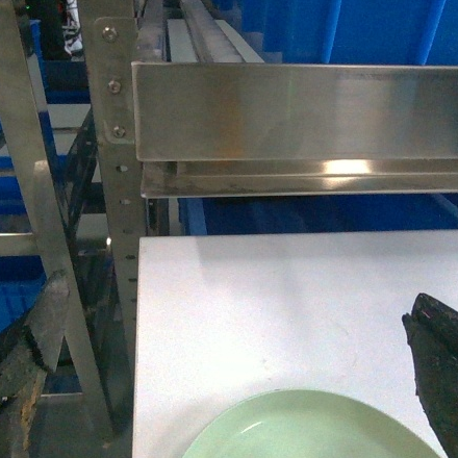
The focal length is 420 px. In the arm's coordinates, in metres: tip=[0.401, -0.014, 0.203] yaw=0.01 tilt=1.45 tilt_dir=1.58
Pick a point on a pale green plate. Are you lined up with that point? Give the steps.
Pale green plate: pixel (298, 426)
Spot straight below the gripper: below the image
Error right in the image ≈ 0.060 m
Error up in the image ≈ 0.067 m
Image right, in the arm's axes = (cos(yaw), sin(yaw)) = (cos(0.01), sin(0.01)) = (1.000, 0.010)
Image up, in the arm's axes = (-sin(yaw), cos(yaw)) = (-0.010, 1.000)
Move = error right × image right + error up × image up = 0.060 × (1.000, 0.010) + 0.067 × (-0.010, 1.000) = (0.059, 0.068) m
Goal = tip + move = (0.401, -0.014) + (0.059, 0.068) = (0.460, 0.054) m
Length of the move = √(0.059² + 0.068²) = 0.090 m
Lined up (within 0.02 m)? 0.090 ≥ 0.02, so no
